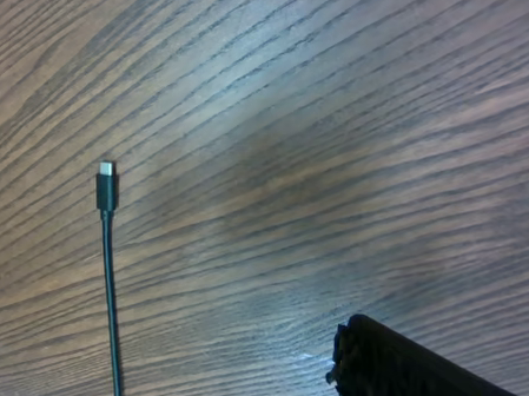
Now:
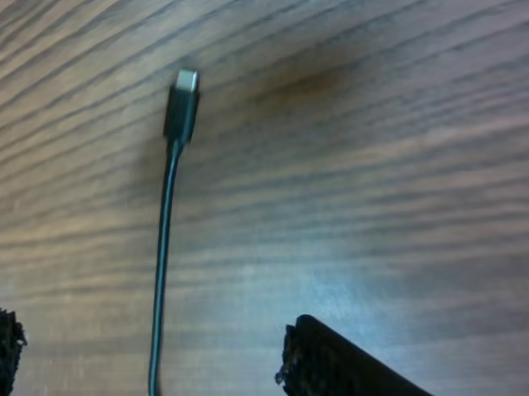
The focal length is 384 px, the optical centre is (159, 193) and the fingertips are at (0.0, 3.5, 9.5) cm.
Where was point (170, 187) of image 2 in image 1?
[107, 244]
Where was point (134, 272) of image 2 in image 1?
[94, 318]
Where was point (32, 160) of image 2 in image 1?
[11, 239]
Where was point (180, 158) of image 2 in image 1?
[112, 222]
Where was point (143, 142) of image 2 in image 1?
[87, 214]
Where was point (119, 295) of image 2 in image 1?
[85, 341]
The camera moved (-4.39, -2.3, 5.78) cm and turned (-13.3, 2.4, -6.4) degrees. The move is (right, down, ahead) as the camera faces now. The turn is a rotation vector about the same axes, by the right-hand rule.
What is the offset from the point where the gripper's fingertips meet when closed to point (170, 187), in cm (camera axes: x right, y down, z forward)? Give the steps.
Match in image 1: (107, 244)
Lens distortion: small
With the camera's turn undone = (107, 244) rotated by (13.3, -2.4, 6.4) degrees = (90, 148)
Parallax in x = 90 − 170 = -80 px
Pixels from centre = 90 − 159 = -69 px
Depth = (focal length × move right − pixels from centre × move ahead) ÷ parallax = (384 × (-4.39) − (-69) × 5.78) ÷ (-80) = (-1685.76 − (-398.82)) ÷ (-80) = -1286.94 ÷ (-80) = 16.1 cm
Right of the camera = (x − centre x) × depth ÷ focal length = (170 − 159) × 16.1 ÷ 384 = 0.5 cm
Down from the camera = (y − centre y) × depth ÷ focal length = (187 − 193) × 16.1 ÷ 384 = -0.3 cm
Offset = (right, down, depth) − fingertips = (0.5, -0.3, 16.1) − (0.0, 3.5, 9.5) = (0.5, -3.8, 6.6) cm
Between the fingers? no
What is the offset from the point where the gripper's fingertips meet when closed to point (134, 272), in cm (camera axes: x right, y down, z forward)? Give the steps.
Match in image 1: (94, 318)
Lens distortion: small
With the camera's turn undone = (94, 318) rotated by (13.3, -2.4, 6.4) degrees = (72, 217)
Parallax in x = 72 − 134 = -62 px
Pixels from centre = 72 − 159 = -87 px
Depth = (focal length × move right − pixels from centre × move ahead) ÷ parallax = (384 × (-4.39) − (-87) × 5.78) ÷ (-62) = (-1685.76 − (-502.86)) ÷ (-62) = -1182.9 ÷ (-62) = 19.1 cm
Right of the camera = (x − centre x) × depth ÷ focal length = (134 − 159) × 19.1 ÷ 384 = -1.2 cm
Down from the camera = (y − centre y) × depth ÷ focal length = (272 − 193) × 19.1 ÷ 384 = 3.9 cm
Offset = (right, down, depth) − fingertips = (-1.2, 3.9, 19.1) − (0.0, 3.5, 9.5) = (-1.2, 0.4, 9.6) cm
Between the fingers? no
